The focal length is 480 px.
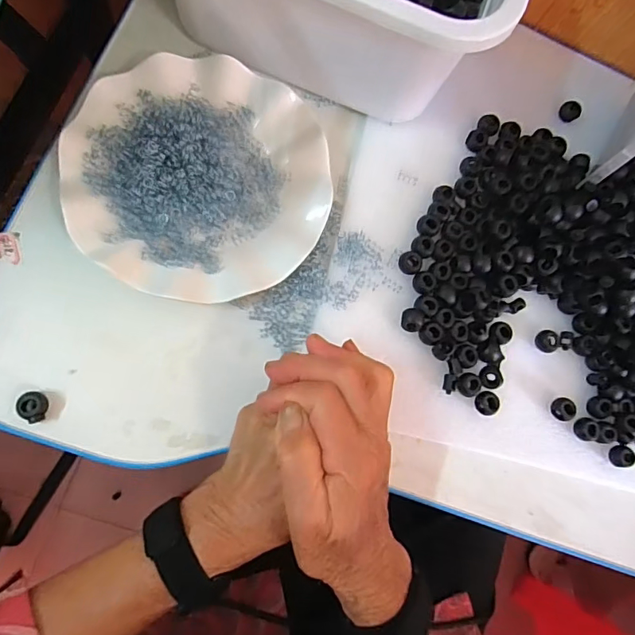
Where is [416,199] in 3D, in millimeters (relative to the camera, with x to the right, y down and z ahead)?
(80, -95, 385)

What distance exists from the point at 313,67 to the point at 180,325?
0.21 m

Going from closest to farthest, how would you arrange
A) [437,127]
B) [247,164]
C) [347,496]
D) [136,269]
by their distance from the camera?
[347,496] < [136,269] < [247,164] < [437,127]

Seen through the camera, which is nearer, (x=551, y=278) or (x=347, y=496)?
(x=347, y=496)

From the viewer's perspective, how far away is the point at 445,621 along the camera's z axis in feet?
1.42

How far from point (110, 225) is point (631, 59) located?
19.56 inches

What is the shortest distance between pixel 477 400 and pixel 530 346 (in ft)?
0.22

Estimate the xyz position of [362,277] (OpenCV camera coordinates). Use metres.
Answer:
(0.034, -0.030, 0.360)

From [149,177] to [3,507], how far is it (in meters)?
0.82

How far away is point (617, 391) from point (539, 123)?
0.23 metres

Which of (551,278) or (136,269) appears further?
(551,278)

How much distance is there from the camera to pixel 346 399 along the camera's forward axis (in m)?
0.27

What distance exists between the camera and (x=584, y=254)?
1.194 ft

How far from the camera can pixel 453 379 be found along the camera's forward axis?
14.02 inches

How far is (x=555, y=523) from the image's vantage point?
0.37 m

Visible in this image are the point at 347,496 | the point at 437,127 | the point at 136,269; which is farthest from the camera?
the point at 437,127

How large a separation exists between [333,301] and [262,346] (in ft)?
0.20

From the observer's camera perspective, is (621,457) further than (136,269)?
Yes

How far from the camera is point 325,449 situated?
256mm

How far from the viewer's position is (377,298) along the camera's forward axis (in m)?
0.36

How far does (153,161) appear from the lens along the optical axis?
0.33 m

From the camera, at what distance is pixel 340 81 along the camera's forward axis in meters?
0.35

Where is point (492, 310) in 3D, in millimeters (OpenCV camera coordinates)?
(134, -5, 364)
